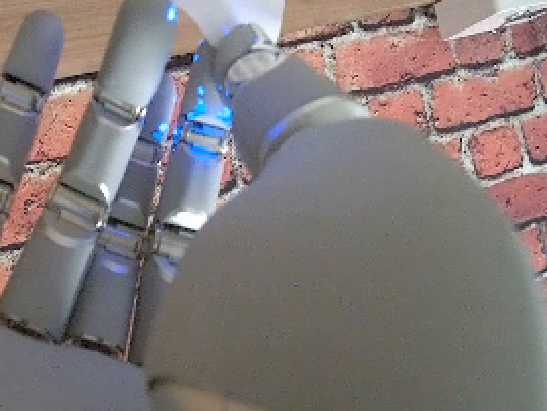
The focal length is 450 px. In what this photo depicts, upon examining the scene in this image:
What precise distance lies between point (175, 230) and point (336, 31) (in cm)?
52.4

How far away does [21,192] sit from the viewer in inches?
14.99

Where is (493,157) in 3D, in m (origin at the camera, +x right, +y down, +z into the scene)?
(0.272, -0.054, 0.724)

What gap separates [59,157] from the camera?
40.3 cm

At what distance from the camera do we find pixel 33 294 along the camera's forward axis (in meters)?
0.092

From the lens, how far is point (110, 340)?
102 mm

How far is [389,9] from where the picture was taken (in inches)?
24.28

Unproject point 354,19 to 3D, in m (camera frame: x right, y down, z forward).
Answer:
(0.084, -0.200, 0.603)

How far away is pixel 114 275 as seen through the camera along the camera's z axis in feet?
0.363

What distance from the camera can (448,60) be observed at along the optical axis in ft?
2.283

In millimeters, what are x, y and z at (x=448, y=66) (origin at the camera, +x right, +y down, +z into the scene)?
(209, -163, 695)

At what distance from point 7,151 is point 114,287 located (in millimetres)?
42

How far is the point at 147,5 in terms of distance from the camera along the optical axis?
0.118 m

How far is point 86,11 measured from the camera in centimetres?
31.1
